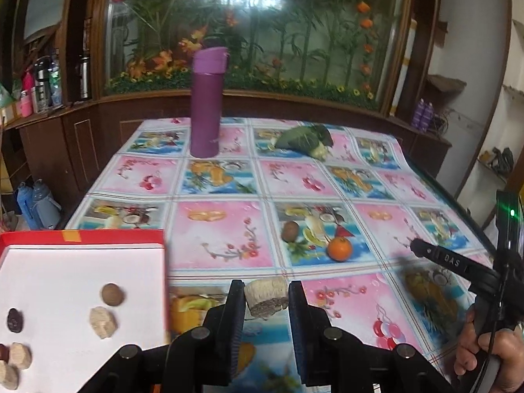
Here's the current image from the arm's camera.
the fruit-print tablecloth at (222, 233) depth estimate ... 312 mm.
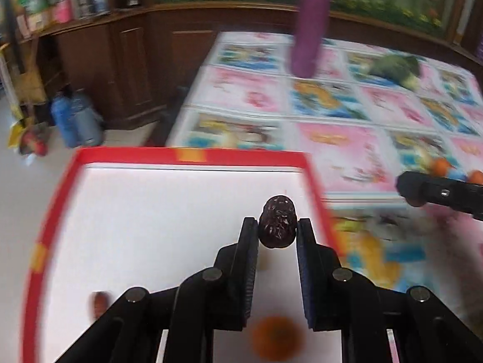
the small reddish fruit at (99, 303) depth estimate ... 135 mm.
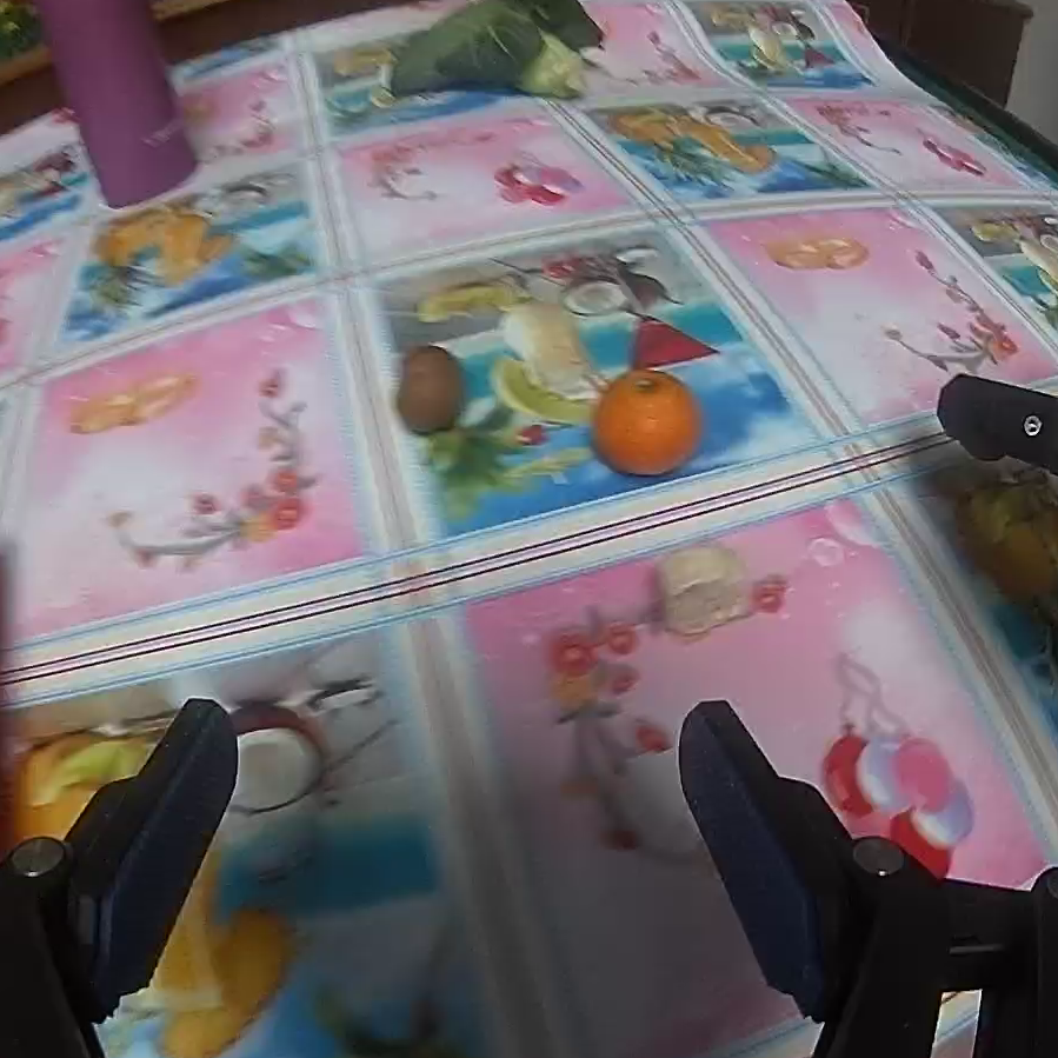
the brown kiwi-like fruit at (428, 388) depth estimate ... 217 mm.
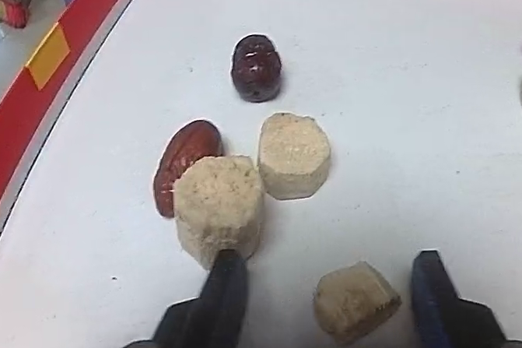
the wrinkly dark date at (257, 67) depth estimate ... 165 mm.
